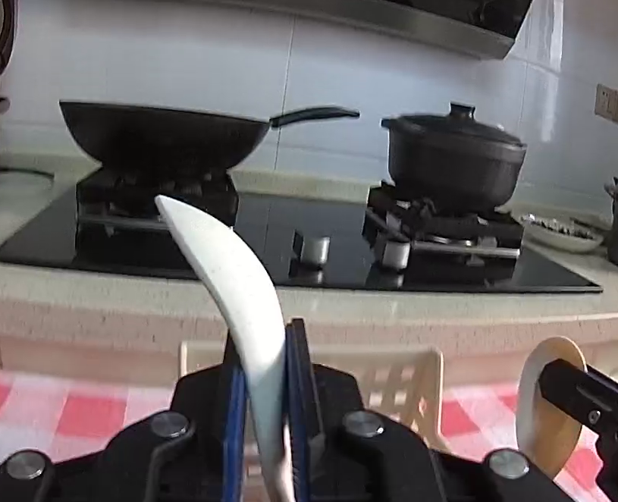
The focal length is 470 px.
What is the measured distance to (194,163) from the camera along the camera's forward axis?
0.584 metres

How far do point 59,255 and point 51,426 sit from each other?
187 mm

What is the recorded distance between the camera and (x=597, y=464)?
374 millimetres

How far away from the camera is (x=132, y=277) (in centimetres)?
43.9

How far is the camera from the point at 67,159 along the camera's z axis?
0.853 meters

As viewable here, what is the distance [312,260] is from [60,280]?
269 millimetres

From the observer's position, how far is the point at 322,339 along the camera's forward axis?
1.372 ft

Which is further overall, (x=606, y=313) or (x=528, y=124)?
(x=528, y=124)

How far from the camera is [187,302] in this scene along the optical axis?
409 millimetres

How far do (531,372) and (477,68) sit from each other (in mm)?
1003

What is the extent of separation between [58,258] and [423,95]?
33.53 inches

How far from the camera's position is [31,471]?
2.37 inches

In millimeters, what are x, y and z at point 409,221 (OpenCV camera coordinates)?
(150, -43, 682)

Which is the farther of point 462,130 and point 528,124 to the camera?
point 528,124

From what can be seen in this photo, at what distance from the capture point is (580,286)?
1.986 feet

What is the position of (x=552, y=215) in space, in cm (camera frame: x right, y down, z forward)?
(63.9, -8.2, 110.8)

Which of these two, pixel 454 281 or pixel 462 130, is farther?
pixel 462 130
